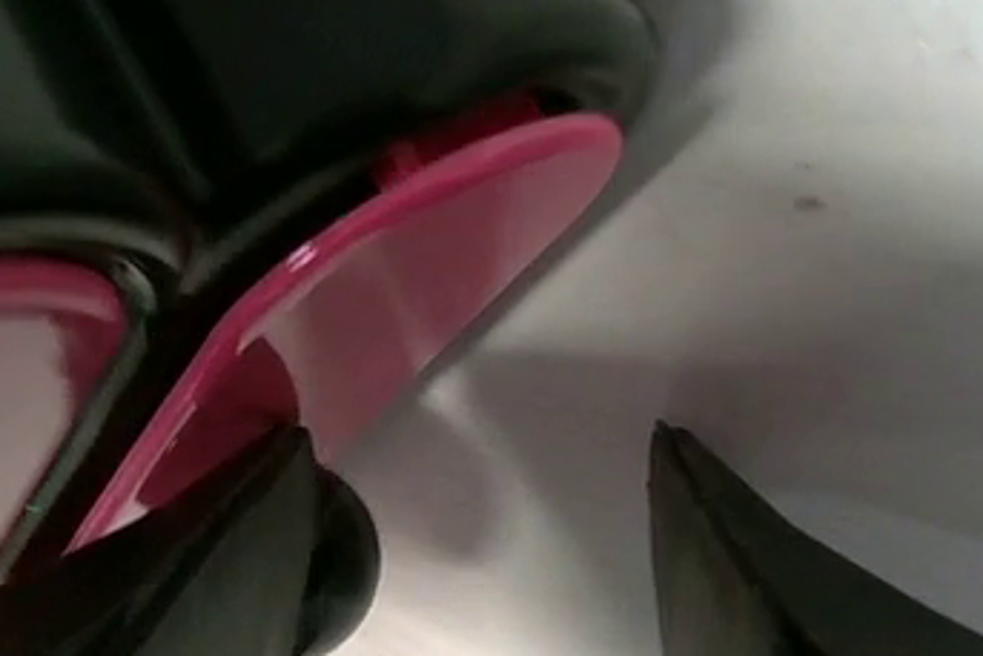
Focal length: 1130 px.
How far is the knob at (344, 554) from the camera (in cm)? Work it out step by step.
Actual span ≈ 2.3 cm
Endpoints: (330, 651), (354, 490)
Apparent span = √((354 − 330)² + (651 − 490)²) = 163 px
Depth = focal length × actual span / apparent span = 1130 × 2.3 / 163 = 15.9 cm
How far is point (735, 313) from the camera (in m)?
0.134
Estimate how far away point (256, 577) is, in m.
0.119
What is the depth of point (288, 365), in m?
0.113
